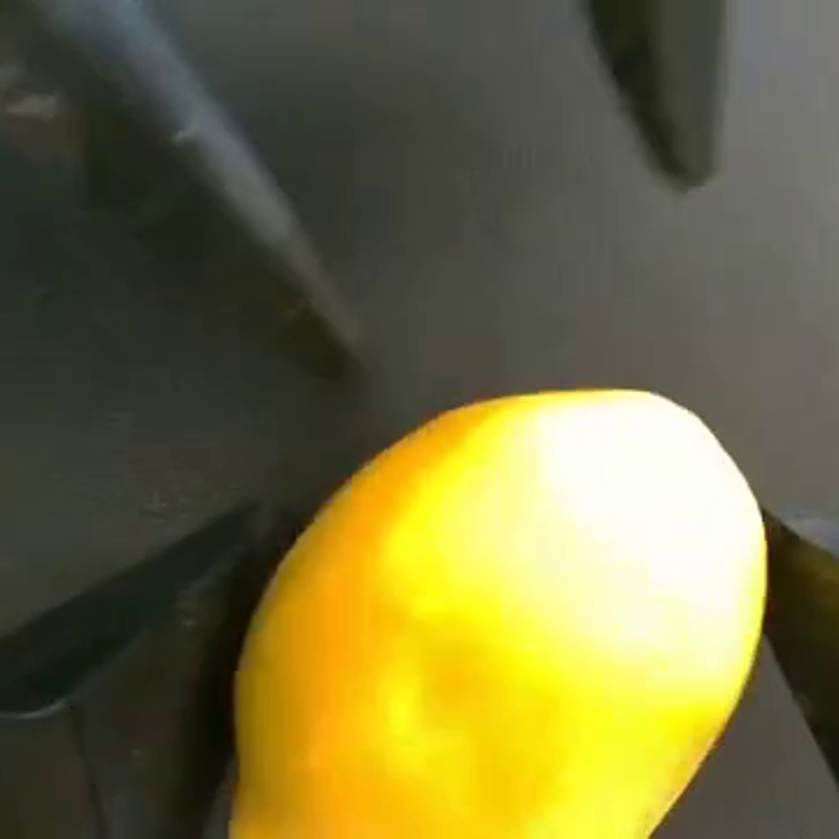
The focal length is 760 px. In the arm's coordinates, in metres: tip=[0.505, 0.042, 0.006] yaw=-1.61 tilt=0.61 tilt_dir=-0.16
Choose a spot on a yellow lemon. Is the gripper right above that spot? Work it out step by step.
Yellow lemon: pixel (499, 618)
Going straight down, the gripper lands at: (533, 549)
Gap right in the image ~ -0.010 m
Gap up in the image ~ -0.009 m
Image right, in the arm's axes = (cos(yaw), sin(yaw)) = (cos(-1.61), sin(-1.61)) = (-0.039, -0.999)
Image up, in the arm's axes = (-sin(yaw), cos(yaw)) = (0.999, -0.039)
Move = gap right * image right + gap up * image up = -0.010 * (-0.039, -0.999) + (-0.009) * (0.999, -0.039) = (-0.009, 0.010) m
Target = tip + move = (0.505, 0.042) + (-0.009, 0.010) = (0.496, 0.052) m
Distance to move = sqrt((-0.009)**2 + 0.010**2) = 0.013 m
Lined up (within 0.02 m)? 0.013 < 0.02, so yes
